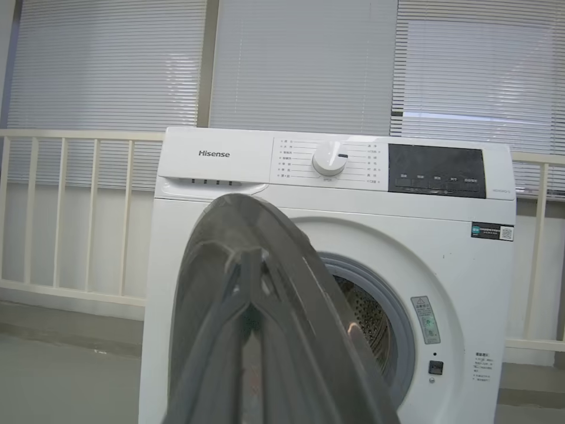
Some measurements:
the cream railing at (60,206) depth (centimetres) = 104.0
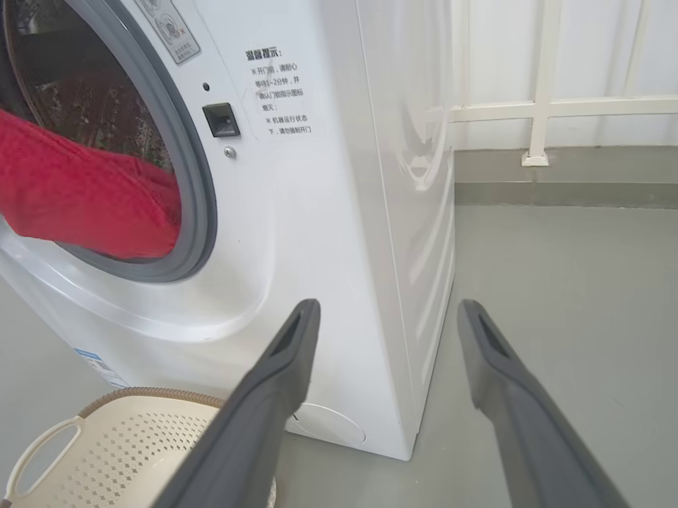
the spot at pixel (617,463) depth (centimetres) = 36.9
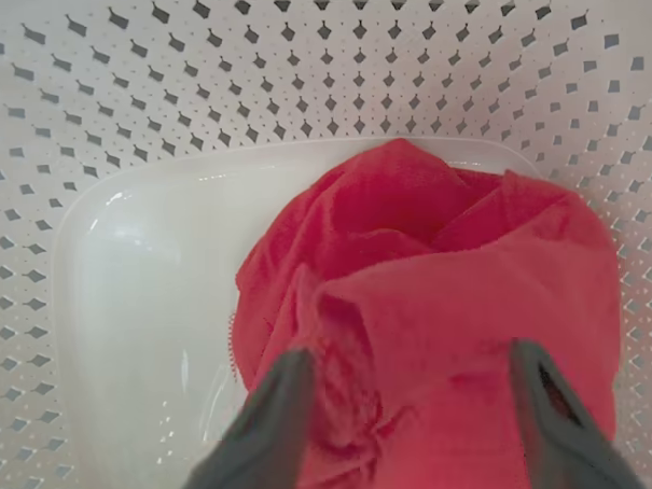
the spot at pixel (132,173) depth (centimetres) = 23.8
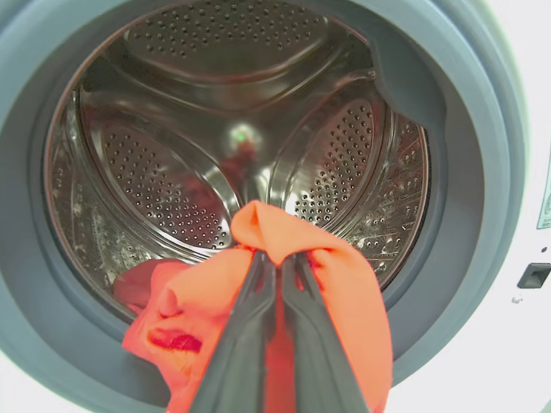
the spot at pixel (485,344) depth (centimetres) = 20.5
